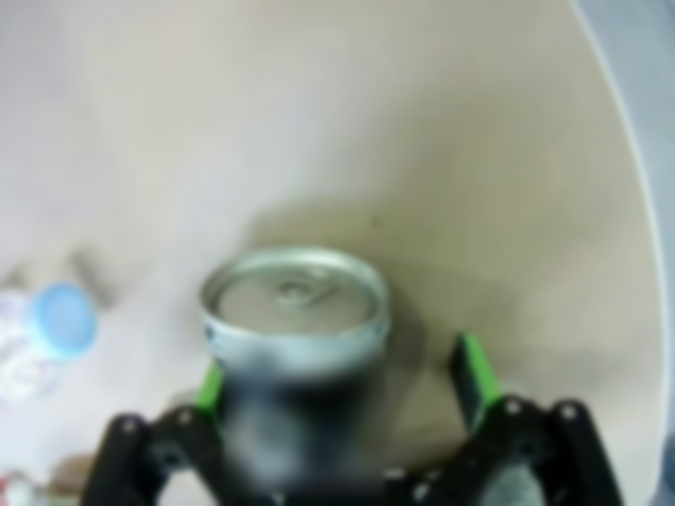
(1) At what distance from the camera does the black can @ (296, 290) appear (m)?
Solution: 0.11 m
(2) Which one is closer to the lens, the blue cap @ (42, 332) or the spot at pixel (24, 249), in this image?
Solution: the blue cap @ (42, 332)
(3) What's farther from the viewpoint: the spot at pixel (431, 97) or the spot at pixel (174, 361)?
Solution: the spot at pixel (174, 361)
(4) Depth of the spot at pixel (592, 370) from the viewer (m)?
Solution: 0.15 m
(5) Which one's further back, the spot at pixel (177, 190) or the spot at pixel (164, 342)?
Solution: the spot at pixel (164, 342)
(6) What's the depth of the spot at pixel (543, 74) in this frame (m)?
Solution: 0.10 m
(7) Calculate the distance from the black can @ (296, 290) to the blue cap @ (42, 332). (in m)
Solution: 0.11 m
